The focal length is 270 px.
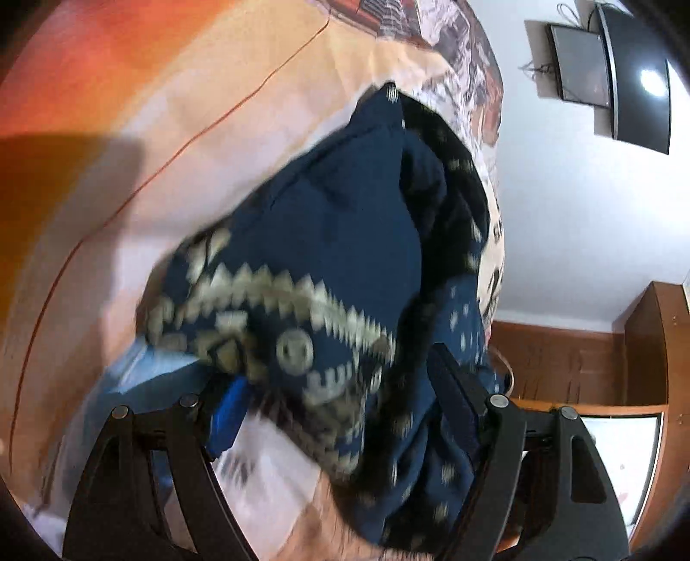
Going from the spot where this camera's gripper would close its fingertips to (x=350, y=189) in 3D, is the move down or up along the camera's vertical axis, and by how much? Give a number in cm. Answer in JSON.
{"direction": "up", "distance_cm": 7.3}

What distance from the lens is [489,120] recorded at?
429 millimetres

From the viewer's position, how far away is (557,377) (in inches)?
59.45

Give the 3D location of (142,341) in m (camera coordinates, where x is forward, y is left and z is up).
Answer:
(0.063, 0.063, -0.020)

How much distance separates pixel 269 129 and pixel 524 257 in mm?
2012

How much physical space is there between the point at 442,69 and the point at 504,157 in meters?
1.344

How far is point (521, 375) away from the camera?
67.35 inches

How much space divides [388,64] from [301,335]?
17.7 cm

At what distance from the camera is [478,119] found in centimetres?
38.3

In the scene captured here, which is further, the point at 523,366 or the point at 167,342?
the point at 523,366

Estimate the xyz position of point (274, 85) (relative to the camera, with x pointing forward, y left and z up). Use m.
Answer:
(0.069, 0.023, 0.064)

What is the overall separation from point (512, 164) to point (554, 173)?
0.267 metres

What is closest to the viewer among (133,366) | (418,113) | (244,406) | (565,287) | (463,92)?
(133,366)

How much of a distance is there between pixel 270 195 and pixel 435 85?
0.635 ft

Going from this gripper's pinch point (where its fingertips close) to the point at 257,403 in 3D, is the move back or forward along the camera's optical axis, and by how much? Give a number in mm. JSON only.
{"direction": "back", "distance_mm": 38}

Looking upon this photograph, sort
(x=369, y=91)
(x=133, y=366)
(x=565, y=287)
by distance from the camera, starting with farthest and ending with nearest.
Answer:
1. (x=565, y=287)
2. (x=369, y=91)
3. (x=133, y=366)

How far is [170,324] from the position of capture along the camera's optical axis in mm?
64

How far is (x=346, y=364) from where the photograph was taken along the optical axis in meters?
0.097

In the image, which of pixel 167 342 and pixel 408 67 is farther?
pixel 408 67

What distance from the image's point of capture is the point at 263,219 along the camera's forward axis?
8.6 centimetres

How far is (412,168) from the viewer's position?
0.151 m

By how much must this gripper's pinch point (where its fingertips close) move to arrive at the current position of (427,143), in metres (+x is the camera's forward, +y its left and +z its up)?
(0.030, -0.057, 0.127)

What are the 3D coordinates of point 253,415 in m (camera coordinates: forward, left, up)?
(0.090, 0.036, -0.054)

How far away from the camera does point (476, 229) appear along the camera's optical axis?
0.510ft

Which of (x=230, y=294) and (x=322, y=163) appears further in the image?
(x=322, y=163)

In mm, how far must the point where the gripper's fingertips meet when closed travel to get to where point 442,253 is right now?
83

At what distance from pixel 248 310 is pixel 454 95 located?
249mm
